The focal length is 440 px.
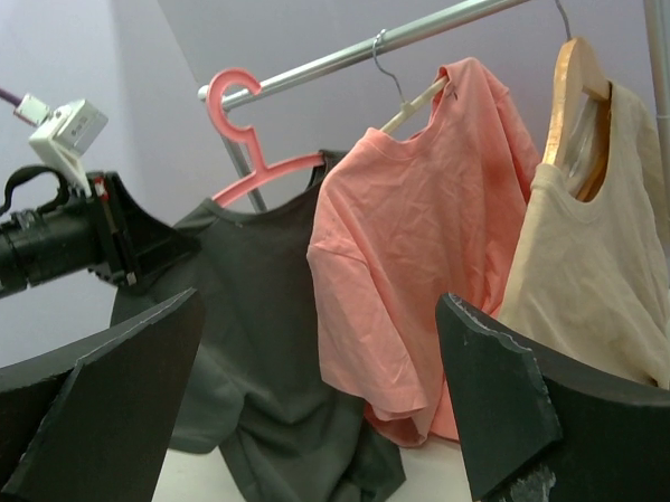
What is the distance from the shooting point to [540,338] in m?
0.344

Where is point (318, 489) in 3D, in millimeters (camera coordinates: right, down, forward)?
(-22, 306, 556)

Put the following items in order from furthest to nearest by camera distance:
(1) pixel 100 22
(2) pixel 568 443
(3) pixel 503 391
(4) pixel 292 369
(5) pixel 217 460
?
1. (1) pixel 100 22
2. (5) pixel 217 460
3. (4) pixel 292 369
4. (3) pixel 503 391
5. (2) pixel 568 443

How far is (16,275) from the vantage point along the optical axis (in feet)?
1.062

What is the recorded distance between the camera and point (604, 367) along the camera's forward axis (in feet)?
1.455

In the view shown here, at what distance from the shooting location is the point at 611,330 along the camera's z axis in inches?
16.80

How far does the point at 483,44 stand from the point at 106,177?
563 millimetres

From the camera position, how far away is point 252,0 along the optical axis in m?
0.806

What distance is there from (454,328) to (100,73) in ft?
2.968

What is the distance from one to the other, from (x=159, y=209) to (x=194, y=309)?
32.87 inches

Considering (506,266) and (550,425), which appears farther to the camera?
(506,266)

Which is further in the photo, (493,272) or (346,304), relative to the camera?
(493,272)

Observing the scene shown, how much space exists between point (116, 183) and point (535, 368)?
374 millimetres

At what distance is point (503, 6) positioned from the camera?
0.398m

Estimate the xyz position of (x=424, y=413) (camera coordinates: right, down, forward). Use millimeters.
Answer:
(114, 206, 553)

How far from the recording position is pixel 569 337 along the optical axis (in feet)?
1.285

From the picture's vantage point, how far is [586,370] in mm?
85

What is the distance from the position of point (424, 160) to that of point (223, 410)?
0.362 meters

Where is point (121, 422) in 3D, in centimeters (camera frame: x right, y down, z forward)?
(-4.7, 3.8, 9.6)

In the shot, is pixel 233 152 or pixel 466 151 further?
pixel 233 152

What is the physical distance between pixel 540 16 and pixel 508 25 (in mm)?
43

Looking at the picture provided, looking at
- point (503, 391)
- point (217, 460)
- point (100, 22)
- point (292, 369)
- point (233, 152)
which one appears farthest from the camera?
point (100, 22)

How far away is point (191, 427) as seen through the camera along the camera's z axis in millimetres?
454
